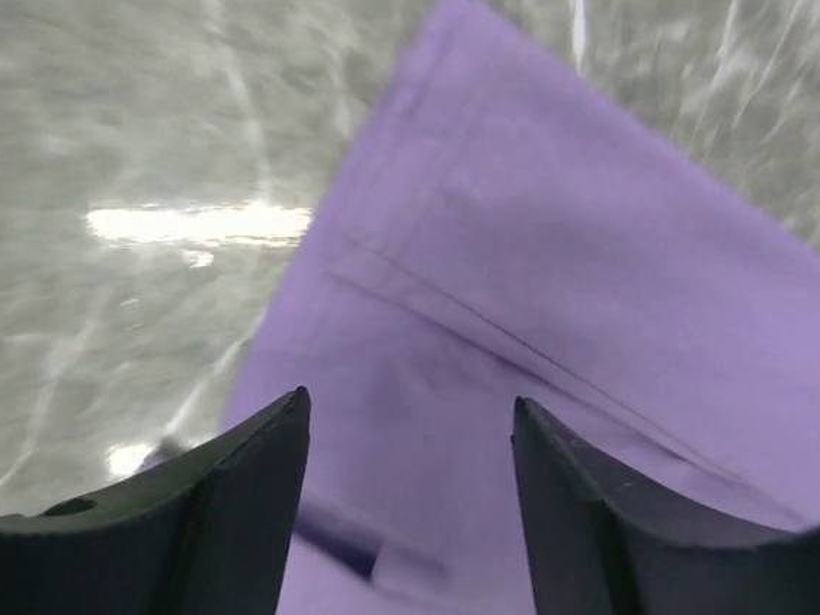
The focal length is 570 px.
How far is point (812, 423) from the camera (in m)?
0.249
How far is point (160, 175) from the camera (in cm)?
19.8
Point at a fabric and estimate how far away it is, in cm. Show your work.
Position in the image: (511, 242)
Edges: (415, 598), (721, 185)
Apparent size = sqrt((721 - 415)^2 + (598 - 185)^2) = 514 px
Real size ≈ 21.0 cm
Depth = focal length * real size / apparent size = 570 * 21.0 / 514 = 23.3 cm
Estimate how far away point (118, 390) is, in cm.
20.7
